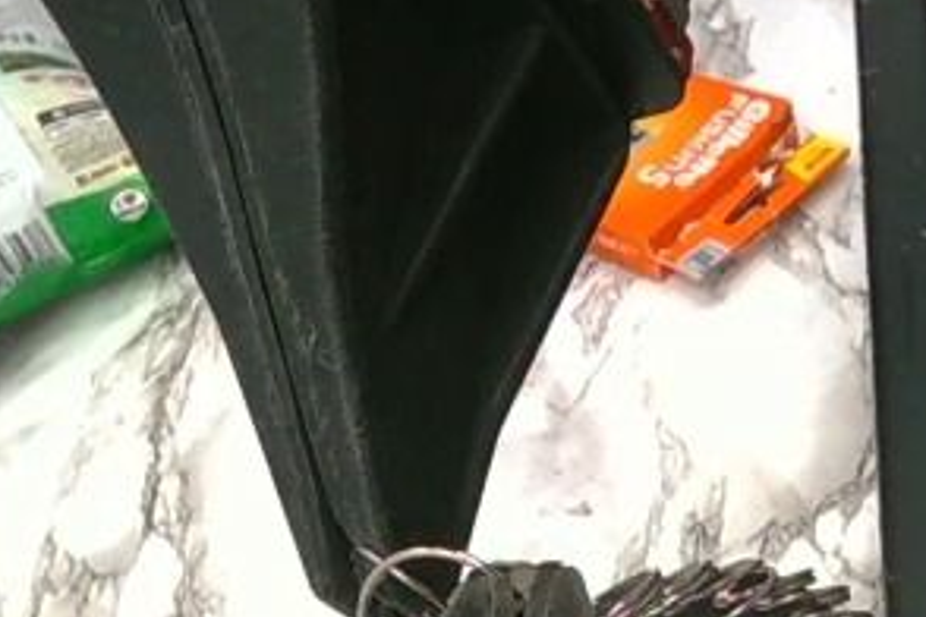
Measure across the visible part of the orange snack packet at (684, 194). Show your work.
Actual span: about 10.6 cm
Opposite edges: (611, 260), (790, 101)
Span in pixels = sqrt((790 - 611)^2 + (260 - 101)^2) = 239 px
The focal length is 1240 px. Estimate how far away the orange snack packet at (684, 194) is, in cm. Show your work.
Depth = focal length * actual span / span in pixels = 1240 * 10.6 / 239 = 55.0 cm
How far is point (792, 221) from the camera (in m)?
0.53
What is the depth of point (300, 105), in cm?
13.7
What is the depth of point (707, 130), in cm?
54.6
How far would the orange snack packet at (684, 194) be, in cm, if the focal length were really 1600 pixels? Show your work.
Depth = focal length * actual span / span in pixels = 1600 * 10.6 / 239 = 71.0 cm
